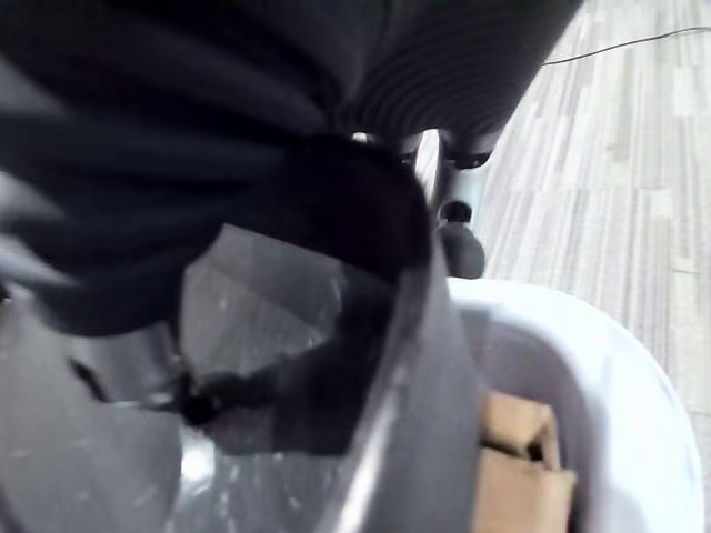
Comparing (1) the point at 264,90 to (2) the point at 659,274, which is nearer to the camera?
(1) the point at 264,90

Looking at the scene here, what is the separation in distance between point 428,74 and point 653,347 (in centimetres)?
67.4

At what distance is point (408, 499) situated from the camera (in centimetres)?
6.7

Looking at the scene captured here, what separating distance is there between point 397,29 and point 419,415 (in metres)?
0.067

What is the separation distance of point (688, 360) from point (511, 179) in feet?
1.613

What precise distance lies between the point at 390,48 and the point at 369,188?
3.0 cm

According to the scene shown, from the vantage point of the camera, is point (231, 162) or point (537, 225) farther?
point (537, 225)

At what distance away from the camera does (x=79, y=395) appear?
0.118 metres

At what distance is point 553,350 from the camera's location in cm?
12.7

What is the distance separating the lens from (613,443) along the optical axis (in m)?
0.098

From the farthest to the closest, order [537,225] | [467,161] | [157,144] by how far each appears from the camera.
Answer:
[537,225] > [467,161] > [157,144]

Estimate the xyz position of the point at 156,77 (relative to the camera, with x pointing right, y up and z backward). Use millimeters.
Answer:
(-24, 27, -46)

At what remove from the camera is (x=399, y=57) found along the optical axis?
0.065 meters

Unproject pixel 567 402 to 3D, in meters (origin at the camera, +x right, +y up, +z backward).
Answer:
(0.072, -0.038, -0.113)

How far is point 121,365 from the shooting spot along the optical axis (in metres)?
0.080

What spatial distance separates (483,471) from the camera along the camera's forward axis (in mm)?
88

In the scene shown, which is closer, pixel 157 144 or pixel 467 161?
pixel 157 144

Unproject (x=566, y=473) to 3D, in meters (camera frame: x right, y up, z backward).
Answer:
(0.060, -0.050, -0.093)

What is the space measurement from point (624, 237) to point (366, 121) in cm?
77.3

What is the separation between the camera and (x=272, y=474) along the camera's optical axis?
12.6 cm

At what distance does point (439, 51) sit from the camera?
0.064 metres

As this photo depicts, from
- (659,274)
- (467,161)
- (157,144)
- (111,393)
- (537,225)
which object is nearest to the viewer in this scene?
(157,144)
